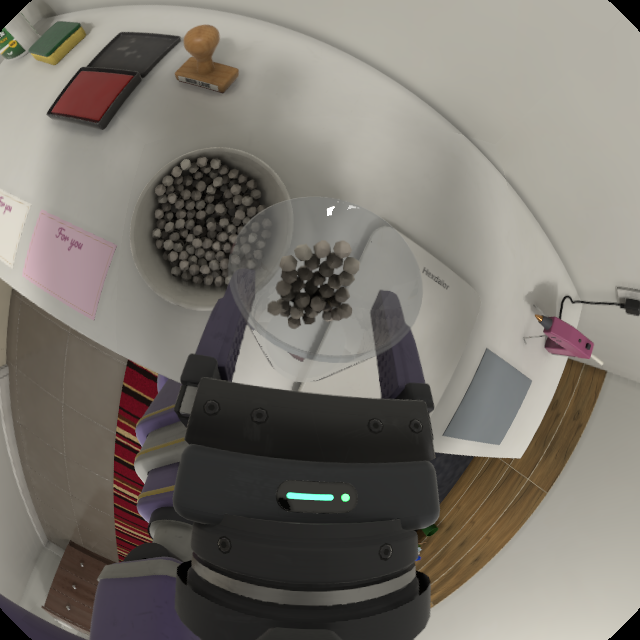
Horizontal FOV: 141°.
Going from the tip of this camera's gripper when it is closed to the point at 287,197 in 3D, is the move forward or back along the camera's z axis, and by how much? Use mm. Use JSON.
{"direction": "forward", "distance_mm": 37}

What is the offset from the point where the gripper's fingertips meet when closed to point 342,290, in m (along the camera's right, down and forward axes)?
(0.014, -0.001, 0.005)

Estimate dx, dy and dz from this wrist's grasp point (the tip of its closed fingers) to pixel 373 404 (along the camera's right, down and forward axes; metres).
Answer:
(0.017, 0.039, -0.058)

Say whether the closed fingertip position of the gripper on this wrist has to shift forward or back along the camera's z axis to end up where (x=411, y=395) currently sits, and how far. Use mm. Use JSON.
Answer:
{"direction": "back", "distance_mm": 44}

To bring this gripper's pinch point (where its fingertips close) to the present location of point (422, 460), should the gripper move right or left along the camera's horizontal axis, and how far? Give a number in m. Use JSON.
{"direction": "right", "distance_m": 0.031}

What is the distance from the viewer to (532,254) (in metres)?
0.318

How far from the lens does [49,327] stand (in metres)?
0.744

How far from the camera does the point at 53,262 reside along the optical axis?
158 millimetres

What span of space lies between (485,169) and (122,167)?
1.426 ft

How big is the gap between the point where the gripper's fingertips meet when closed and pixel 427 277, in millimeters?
162

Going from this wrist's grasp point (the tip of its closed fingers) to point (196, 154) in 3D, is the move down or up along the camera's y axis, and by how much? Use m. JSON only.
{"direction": "up", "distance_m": 0.104}

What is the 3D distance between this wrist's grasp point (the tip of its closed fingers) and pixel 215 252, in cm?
11.1

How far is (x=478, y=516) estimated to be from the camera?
34.90 inches

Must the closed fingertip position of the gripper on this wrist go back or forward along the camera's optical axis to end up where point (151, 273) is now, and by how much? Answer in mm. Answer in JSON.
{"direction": "forward", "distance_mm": 29}

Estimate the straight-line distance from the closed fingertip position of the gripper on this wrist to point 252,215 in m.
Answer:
0.098

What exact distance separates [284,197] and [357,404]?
0.151 metres

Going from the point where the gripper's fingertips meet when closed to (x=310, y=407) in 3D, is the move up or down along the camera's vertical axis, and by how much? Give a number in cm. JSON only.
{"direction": "down", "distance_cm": 3.8}

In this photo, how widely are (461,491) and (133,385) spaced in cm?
173.8

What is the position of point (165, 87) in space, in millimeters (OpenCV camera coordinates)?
(-159, -240, 156)

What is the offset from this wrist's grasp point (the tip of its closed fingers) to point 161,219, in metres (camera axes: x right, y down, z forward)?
(-0.120, -0.063, 0.034)
